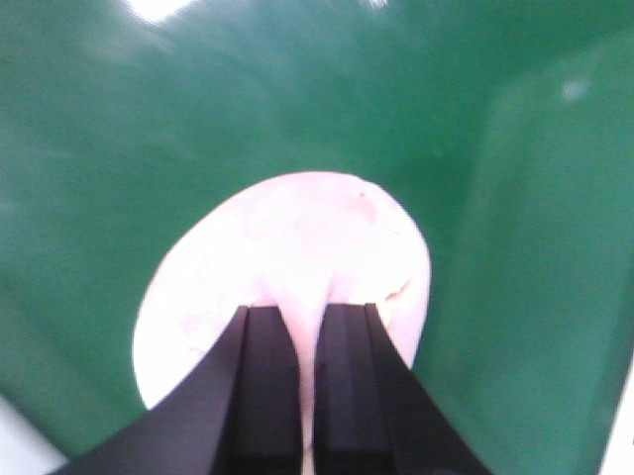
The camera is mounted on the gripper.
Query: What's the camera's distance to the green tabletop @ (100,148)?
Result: approx. 18.2 cm
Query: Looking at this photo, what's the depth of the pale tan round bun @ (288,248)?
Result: approx. 11.8 cm
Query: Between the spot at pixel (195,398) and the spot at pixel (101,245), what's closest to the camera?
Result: the spot at pixel (195,398)
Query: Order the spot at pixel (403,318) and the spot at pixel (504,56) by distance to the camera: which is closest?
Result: the spot at pixel (403,318)
